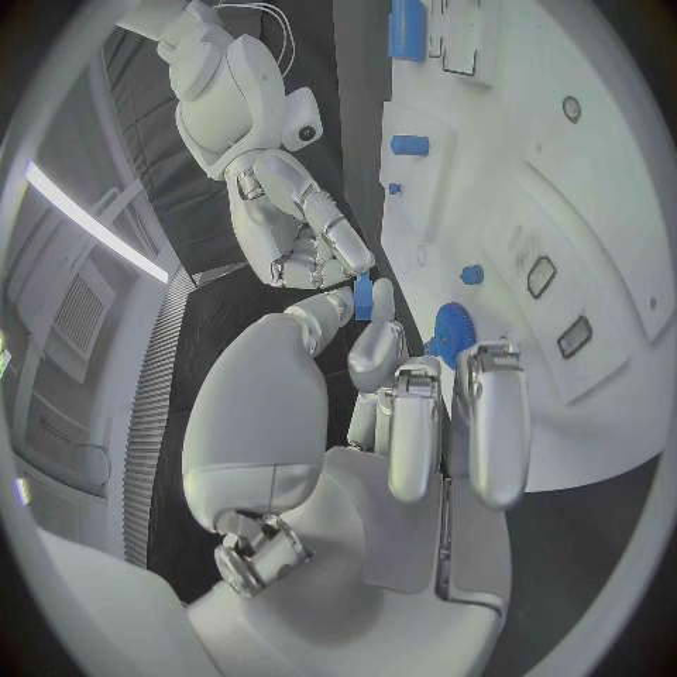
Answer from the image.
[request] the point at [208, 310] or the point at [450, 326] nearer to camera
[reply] The point at [450, 326].
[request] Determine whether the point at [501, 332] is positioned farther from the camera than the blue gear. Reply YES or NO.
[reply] NO.
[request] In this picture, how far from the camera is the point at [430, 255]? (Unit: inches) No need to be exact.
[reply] About 9 inches.
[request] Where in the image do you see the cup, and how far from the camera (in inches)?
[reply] Cup not visible.
